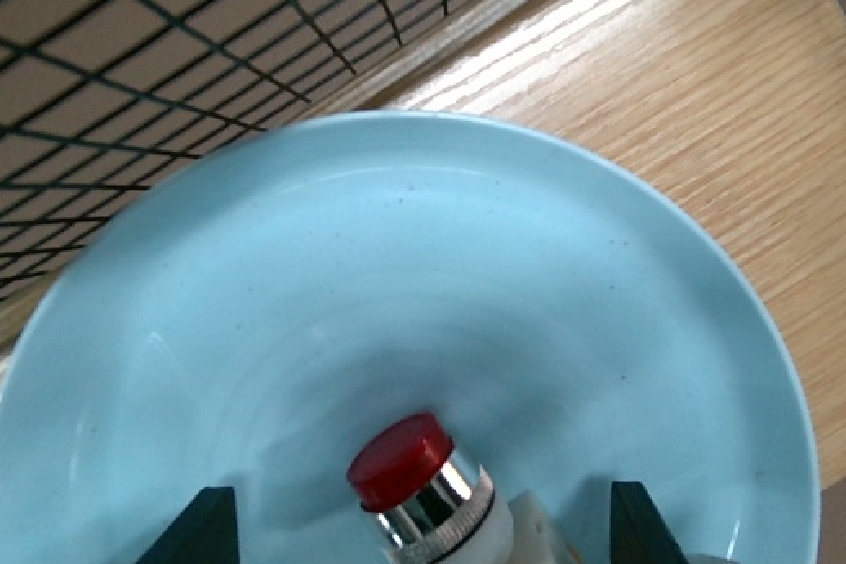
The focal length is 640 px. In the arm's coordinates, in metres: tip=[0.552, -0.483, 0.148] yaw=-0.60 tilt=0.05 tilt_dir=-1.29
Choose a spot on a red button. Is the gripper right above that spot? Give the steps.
Red button: pixel (430, 505)
Where the gripper would land: (427, 498)
Offset right in the picture: about 0.002 m
Offset up in the picture: about 0.015 m
Picture right, in the arm's axes = (cos(yaw), sin(yaw)) = (cos(-0.60), sin(-0.60)) = (0.825, -0.565)
Picture up, in the arm's axes = (-sin(yaw), cos(yaw)) = (0.565, 0.825)
Move = offset right * picture right + offset up * picture up = 0.002 * (0.825, -0.565) + 0.015 * (0.565, 0.825) = (0.010, 0.011) m
New position = tip + move = (0.552, -0.483) + (0.010, 0.011) = (0.562, -0.472) m
Distance to move = sqrt(0.010^2 + 0.011^2) = 0.015 m
Lined up (within 0.02 m)? 0.015 < 0.02, so yes
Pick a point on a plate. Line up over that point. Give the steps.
Plate: pixel (267, 285)
Where the gripper would land: (427, 498)
Offset right in the picture: about -0.036 m
Offset up in the picture: about 0.059 m
Picture right, in the arm's axes = (cos(yaw), sin(yaw)) = (cos(-0.60), sin(-0.60)) = (0.825, -0.565)
Picture up, in the arm's axes = (-sin(yaw), cos(yaw)) = (0.565, 0.825)
Move = offset right * picture right + offset up * picture up = -0.036 * (0.825, -0.565) + 0.059 * (0.565, 0.825) = (0.004, 0.069) m
New position = tip + move = (0.552, -0.483) + (0.004, 0.069) = (0.556, -0.414) m
Distance to move = sqrt(0.004^2 + 0.069^2) = 0.069 m
Lined up before the move (within 0.02 m)? 0.069 >= 0.02, so no
